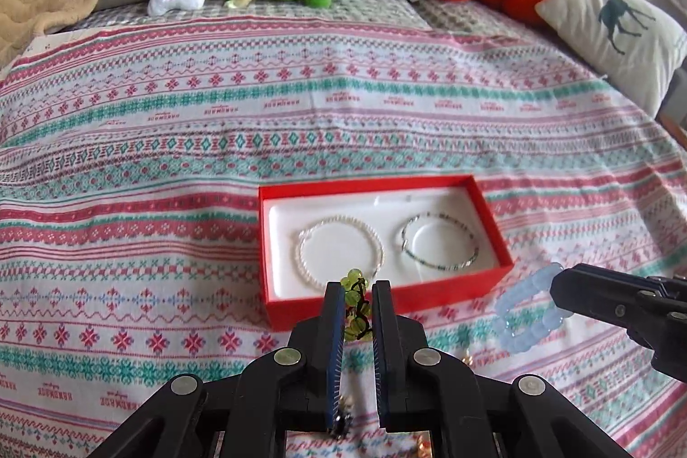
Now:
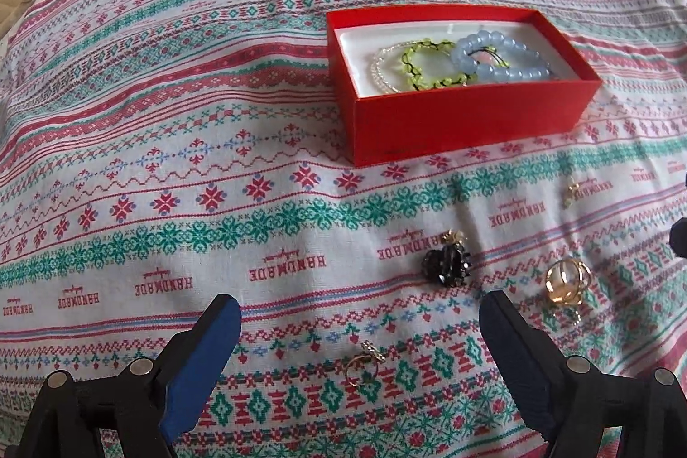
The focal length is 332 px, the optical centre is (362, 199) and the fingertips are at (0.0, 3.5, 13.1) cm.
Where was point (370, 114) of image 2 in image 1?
[279, 313]
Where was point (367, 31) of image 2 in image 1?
[296, 204]
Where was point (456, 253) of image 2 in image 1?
[342, 416]
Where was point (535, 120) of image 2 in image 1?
[441, 299]
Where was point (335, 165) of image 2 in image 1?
[256, 328]
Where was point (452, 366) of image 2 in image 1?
out of view
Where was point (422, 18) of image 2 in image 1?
[351, 191]
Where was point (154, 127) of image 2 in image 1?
[113, 262]
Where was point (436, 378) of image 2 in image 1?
out of view
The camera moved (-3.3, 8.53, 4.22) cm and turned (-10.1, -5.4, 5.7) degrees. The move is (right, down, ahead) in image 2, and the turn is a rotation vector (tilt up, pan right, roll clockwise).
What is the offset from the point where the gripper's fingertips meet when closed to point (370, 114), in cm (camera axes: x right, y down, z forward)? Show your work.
Match in image 1: (279, 313)
Lens distortion: too large to triangulate
Depth by eye ≈ 17.4 cm
Right of the camera = (x − centre x) × depth ÷ focal length = (370 − 362) × 17.4 ÷ 332 = 0.4 cm
Down from the camera = (y − centre y) × depth ÷ focal length = (114 − 199) × 17.4 ÷ 332 = -4.5 cm
From the fingertips = (right, down, depth) − fingertips = (0.4, -4.5, 17.4) − (0.0, 3.5, 13.1) = (0.4, -8.0, 4.3) cm
Would the fingertips close on that exact spot? no
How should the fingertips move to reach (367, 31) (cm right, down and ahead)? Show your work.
Match in image 1: (296, 204)
Lens distortion: too large to triangulate
Depth by eye ≈ 22.1 cm
Right of the camera ≈ 0.4 cm
Down from the camera ≈ -12.3 cm
From the fingertips = (right, down, depth) − fingertips = (0.4, -12.3, 22.1) − (0.0, 3.5, 13.1) = (0.4, -15.8, 9.0) cm
Would the fingertips close on that exact spot? no
